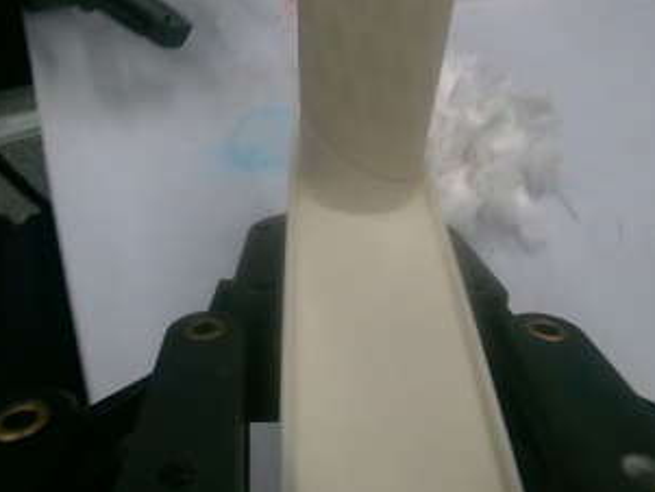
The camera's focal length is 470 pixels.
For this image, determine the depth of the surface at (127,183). About 209 mm.
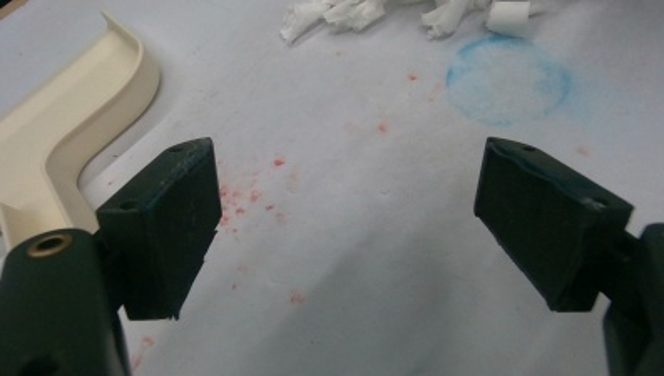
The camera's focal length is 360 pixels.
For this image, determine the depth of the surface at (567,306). About 75 mm.
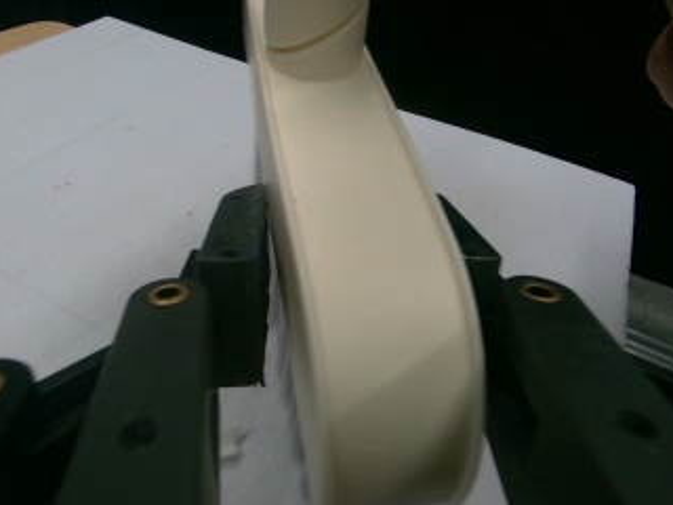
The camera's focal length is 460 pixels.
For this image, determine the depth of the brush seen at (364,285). About 75 mm.
